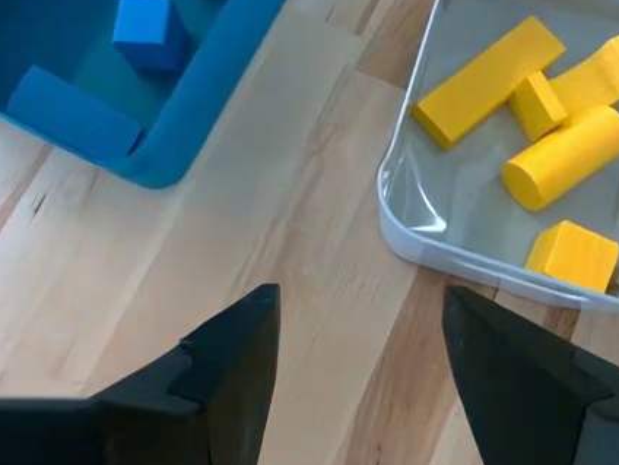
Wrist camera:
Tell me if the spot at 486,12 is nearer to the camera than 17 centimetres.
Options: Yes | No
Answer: No
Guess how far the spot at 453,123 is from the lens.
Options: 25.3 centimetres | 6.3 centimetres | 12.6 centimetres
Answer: 25.3 centimetres
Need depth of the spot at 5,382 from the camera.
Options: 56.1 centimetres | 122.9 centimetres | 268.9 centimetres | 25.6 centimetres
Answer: 25.6 centimetres
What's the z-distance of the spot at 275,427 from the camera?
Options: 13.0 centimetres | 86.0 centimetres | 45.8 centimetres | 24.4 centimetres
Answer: 24.4 centimetres
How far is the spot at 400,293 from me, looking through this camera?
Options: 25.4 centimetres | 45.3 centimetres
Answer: 25.4 centimetres
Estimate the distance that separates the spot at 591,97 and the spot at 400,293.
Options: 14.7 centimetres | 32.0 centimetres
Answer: 14.7 centimetres
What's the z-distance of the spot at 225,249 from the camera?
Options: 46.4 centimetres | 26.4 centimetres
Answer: 26.4 centimetres
